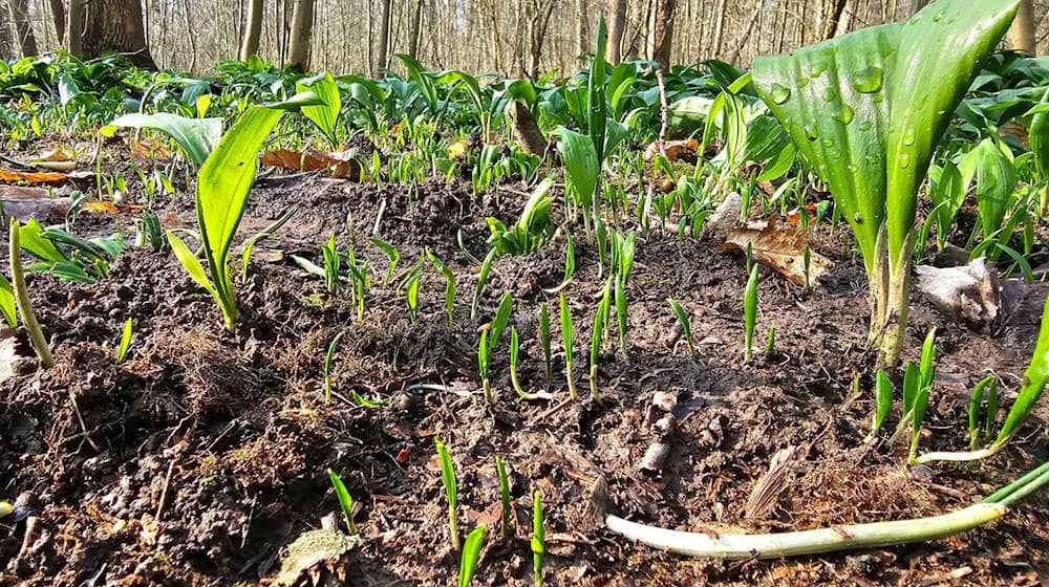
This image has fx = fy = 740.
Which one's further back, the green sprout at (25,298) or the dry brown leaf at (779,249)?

I'd go with the dry brown leaf.

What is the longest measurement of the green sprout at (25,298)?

close to 4.3 centimeters

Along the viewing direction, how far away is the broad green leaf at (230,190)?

Depth: 22.9 centimeters.

